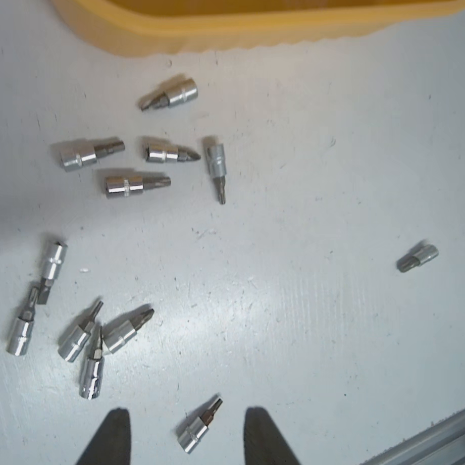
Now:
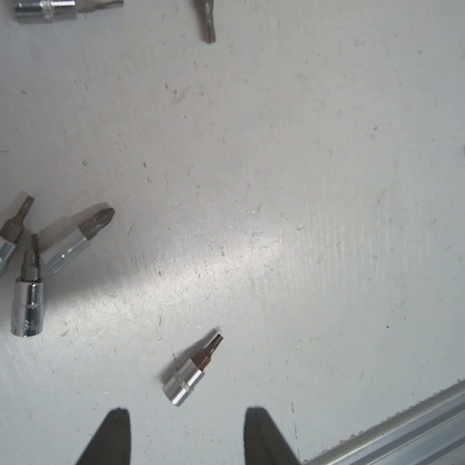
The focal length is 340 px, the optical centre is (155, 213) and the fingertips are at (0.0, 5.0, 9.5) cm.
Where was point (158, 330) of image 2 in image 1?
[176, 394]
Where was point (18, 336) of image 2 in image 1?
[84, 398]
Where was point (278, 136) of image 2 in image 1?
[264, 258]
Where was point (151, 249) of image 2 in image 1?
[175, 335]
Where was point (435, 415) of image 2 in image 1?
out of view
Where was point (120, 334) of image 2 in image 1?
[150, 397]
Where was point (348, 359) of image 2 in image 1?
[315, 420]
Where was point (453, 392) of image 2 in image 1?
[399, 449]
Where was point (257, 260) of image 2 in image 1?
[248, 343]
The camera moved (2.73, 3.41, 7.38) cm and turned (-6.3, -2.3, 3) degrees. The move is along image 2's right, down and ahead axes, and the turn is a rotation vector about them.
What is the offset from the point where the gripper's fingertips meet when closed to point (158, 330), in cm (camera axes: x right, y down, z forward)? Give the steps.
Same point in image 1: (176, 394)
Lens distortion: small
Without the rotation = (176, 394) rotated by (6.3, 2.3, -3) degrees = (196, 347)
Shift in x = 196 - 158 = 38 px
Pixels from centre = 196 - 155 = 41 px
Depth = (focal length × move right - pixels from centre × move ahead) / shift = (340 × 2.73 - 41 × 7.38) / 38 = (928.2 - 302.58) / 38 = 625.62 / 38 = 16.5 cm
Right of the camera ≈ 0.1 cm
Down from the camera ≈ 5.3 cm
Offset = (right, down, depth) - fingertips = (0.1, 5.3, 16.5) - (0.0, 5.0, 9.5) = (0.1, 0.3, 7.0) cm
Would closing now pinch that exact spot? no
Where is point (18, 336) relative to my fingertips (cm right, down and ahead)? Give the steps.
Same point in image 1: (84, 398)
Lens distortion: small
Without the rotation = (84, 398) rotated by (6.3, 2.3, -3) degrees = (110, 354)
Shift in x = 110 - 18 = 92 px
Pixels from centre = 110 - 155 = -45 px
Depth = (focal length × move right - pixels from centre × move ahead) / shift = (340 × 2.73 - (-45) × 7.38) / 92 = (928.2 - (-332.1)) / 92 = 1260.3 / 92 = 13.7 cm
Right of the camera ≈ -5.5 cm
Down from the camera ≈ 4.7 cm
Offset = (right, down, depth) - fingertips = (-5.5, 4.7, 13.7) - (0.0, 5.0, 9.5) = (-5.5, -0.3, 4.2) cm
Would closing now pinch that exact spot? no
